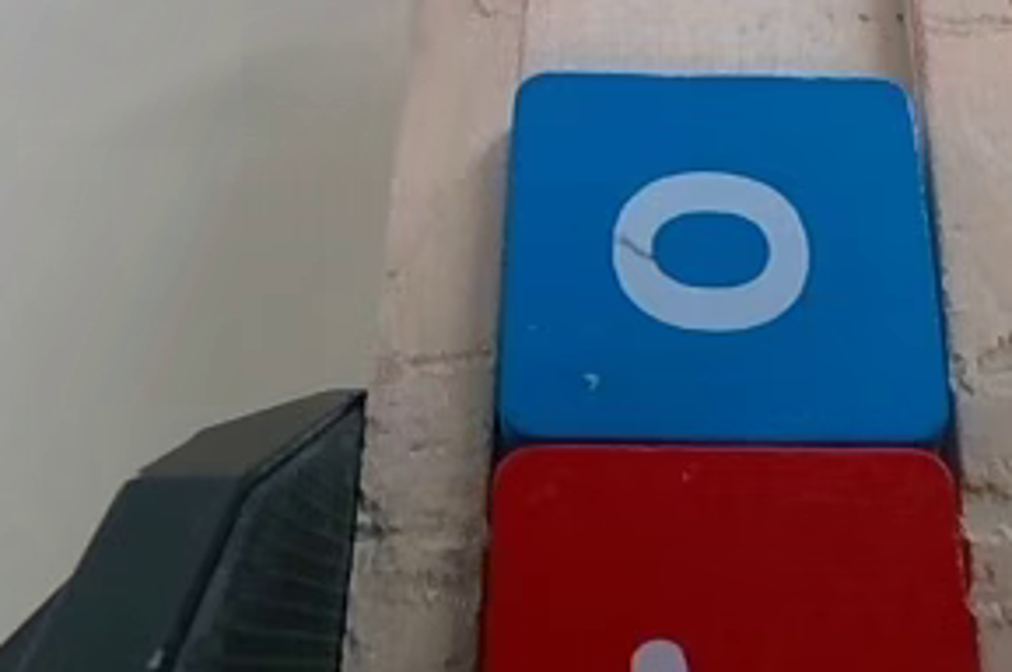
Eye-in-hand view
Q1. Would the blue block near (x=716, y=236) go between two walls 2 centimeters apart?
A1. no

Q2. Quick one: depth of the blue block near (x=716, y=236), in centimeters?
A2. 10.0 centimeters

